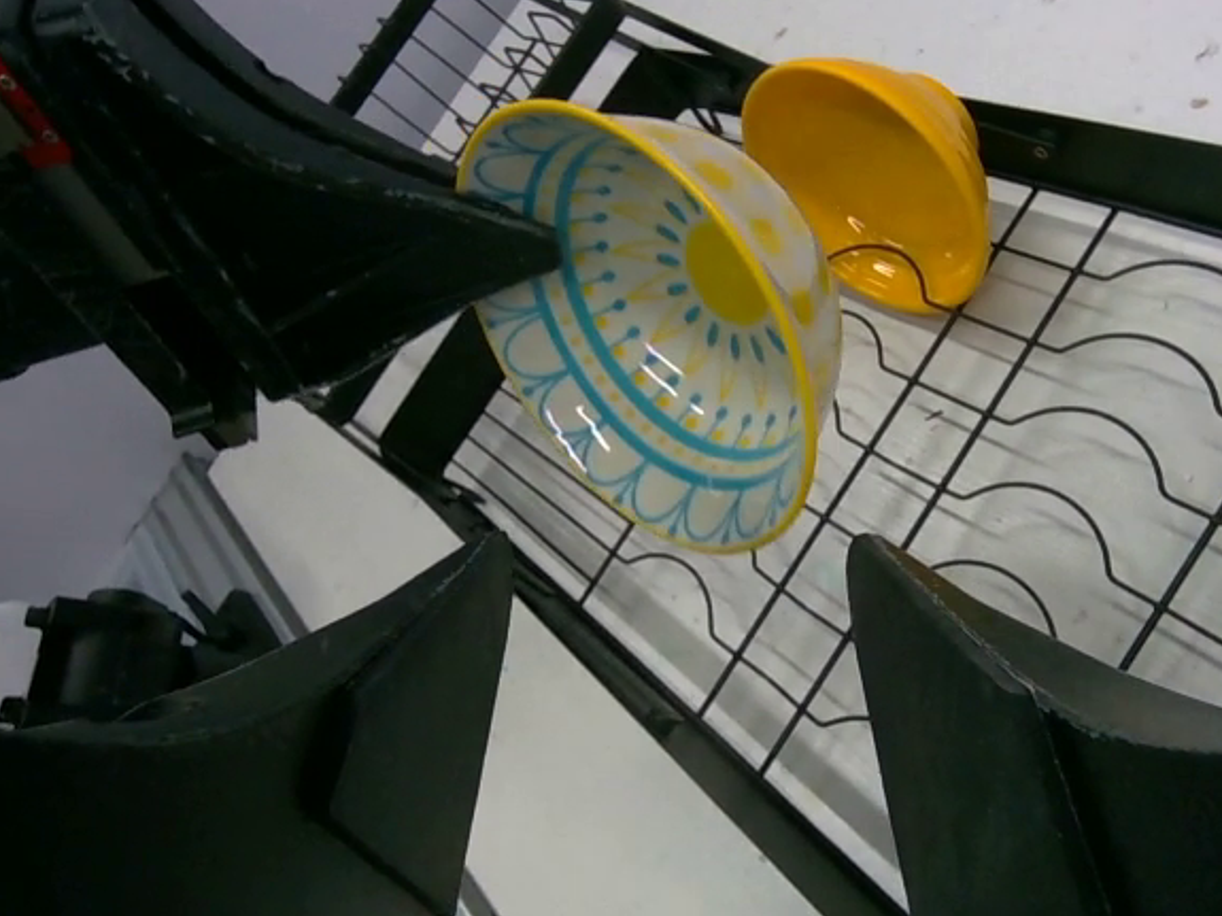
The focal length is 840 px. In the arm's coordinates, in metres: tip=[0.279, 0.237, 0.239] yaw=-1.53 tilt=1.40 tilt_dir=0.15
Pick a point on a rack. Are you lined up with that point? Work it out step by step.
Rack: pixel (1106, 445)
Where the gripper would land, going straight down: (990, 732)
Offset right in the picture ≈ 0.062 m
Offset up in the picture ≈ 0.102 m
Picture right, in the arm's axes = (cos(yaw), sin(yaw)) = (cos(-1.53), sin(-1.53)) = (0.041, -0.999)
Picture up, in the arm's axes = (-sin(yaw), cos(yaw)) = (0.999, 0.041)
Move = offset right · picture right + offset up · picture up = 0.062 · (0.041, -0.999) + 0.102 · (0.999, 0.041) = (0.104, -0.058) m
Target = tip + move = (0.279, 0.237) + (0.104, -0.058) = (0.383, 0.179) m
Distance to move = √(0.104² + (-0.058)²) = 0.119 m
Lined up (within 0.02 m)? 0.119 ≥ 0.02, so no
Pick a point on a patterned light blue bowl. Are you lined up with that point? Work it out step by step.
Patterned light blue bowl: pixel (672, 355)
Where the gripper would land, going straight down: (990, 732)
Offset right in the picture ≈ -0.039 m
Offset up in the picture ≈ 0.090 m
Picture right, in the arm's axes = (cos(yaw), sin(yaw)) = (cos(-1.53), sin(-1.53)) = (0.041, -0.999)
Picture up, in the arm's axes = (-sin(yaw), cos(yaw)) = (0.999, 0.041)
Move = offset right · picture right + offset up · picture up = -0.039 · (0.041, -0.999) + 0.090 · (0.999, 0.041) = (0.088, 0.043) m
Target = tip + move = (0.279, 0.237) + (0.088, 0.043) = (0.367, 0.280) m
Distance to move = √(0.088² + 0.043²) = 0.098 m
Lined up (within 0.02 m)? 0.098 ≥ 0.02, so no
